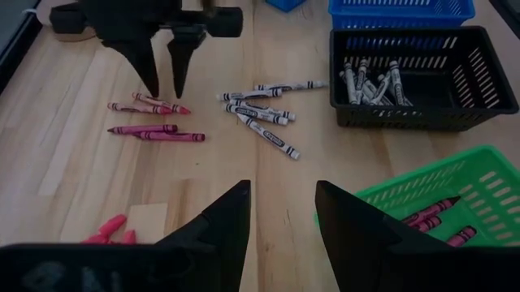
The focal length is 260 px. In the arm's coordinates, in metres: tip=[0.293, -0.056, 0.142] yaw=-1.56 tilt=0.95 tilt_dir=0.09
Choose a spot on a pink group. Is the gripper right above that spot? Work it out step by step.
Pink group: pixel (154, 129)
Where the gripper would land: (292, 263)
Error right in the picture ≈ -0.153 m
Error up in the picture ≈ 0.150 m
Picture right, in the arm's axes = (cos(yaw), sin(yaw)) = (cos(-1.56), sin(-1.56)) = (0.011, -1.000)
Picture up, in the arm's axes = (-sin(yaw), cos(yaw)) = (1.000, 0.011)
Move = error right * picture right + error up * picture up = -0.153 * (0.011, -1.000) + 0.150 * (1.000, 0.011) = (0.148, 0.155) m
Target = tip + move = (0.293, -0.056) + (0.148, 0.155) = (0.441, 0.099) m
Distance to move = sqrt(0.148^2 + 0.155^2) = 0.214 m
Lined up (within 0.02 m)? 0.214 >= 0.02, so no
